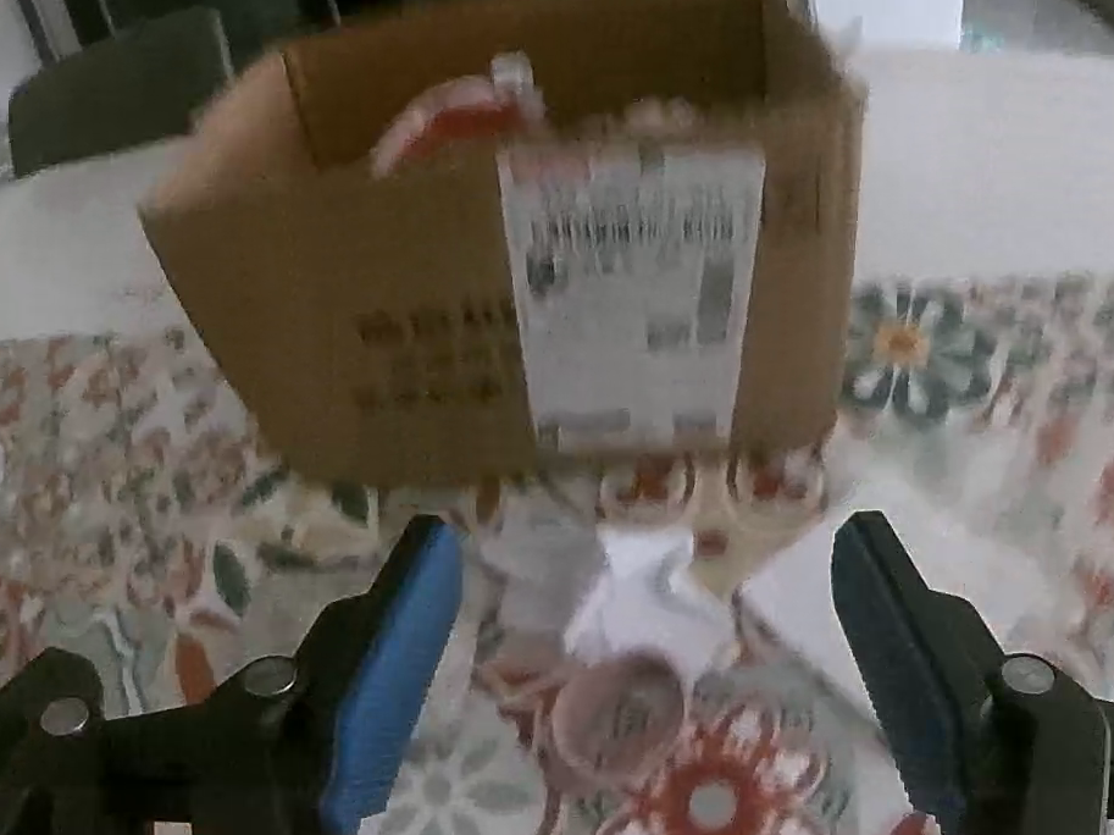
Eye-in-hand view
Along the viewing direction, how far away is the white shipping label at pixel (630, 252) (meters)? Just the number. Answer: 0.225
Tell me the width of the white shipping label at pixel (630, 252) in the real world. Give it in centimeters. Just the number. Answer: 7.4
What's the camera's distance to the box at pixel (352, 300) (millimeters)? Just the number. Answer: 232
